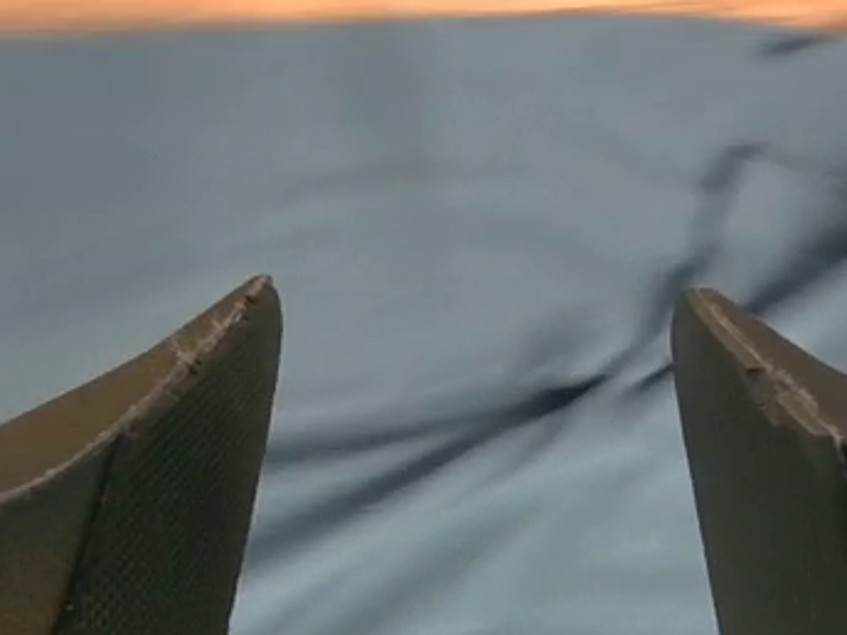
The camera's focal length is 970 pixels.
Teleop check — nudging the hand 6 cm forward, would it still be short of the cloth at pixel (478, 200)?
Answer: yes
